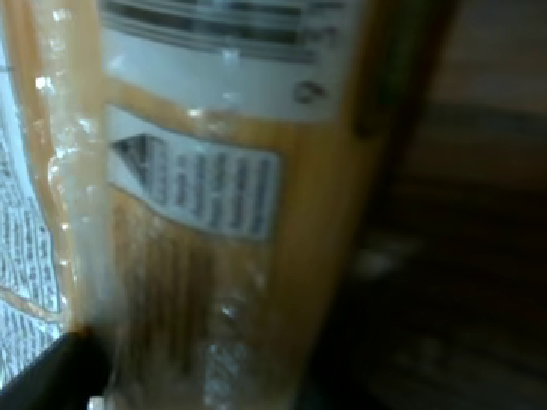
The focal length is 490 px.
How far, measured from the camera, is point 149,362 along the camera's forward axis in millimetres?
81

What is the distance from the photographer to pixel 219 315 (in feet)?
0.25

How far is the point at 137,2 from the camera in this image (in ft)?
0.19

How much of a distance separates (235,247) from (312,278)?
0.047 ft

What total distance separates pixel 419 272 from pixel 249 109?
0.04 meters

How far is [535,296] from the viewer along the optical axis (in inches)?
2.81

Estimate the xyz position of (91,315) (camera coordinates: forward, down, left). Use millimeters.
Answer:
(85, 20, 33)

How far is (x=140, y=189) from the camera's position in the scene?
7.0 centimetres

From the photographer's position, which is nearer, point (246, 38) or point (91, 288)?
point (246, 38)

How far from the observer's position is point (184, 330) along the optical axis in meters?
0.08

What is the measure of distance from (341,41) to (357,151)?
0.052 feet

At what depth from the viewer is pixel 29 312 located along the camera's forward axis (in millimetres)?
106

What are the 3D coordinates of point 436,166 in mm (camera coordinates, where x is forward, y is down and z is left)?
(70, -5, -21)

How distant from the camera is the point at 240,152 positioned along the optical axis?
6.4 centimetres

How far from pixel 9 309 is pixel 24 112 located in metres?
0.05

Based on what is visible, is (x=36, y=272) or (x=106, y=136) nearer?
(x=106, y=136)

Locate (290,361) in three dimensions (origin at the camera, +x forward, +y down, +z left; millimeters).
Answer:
(82, 25, -2)

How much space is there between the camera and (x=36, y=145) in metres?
0.09

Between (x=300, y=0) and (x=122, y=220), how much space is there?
0.135 feet

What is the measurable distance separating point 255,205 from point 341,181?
13 mm
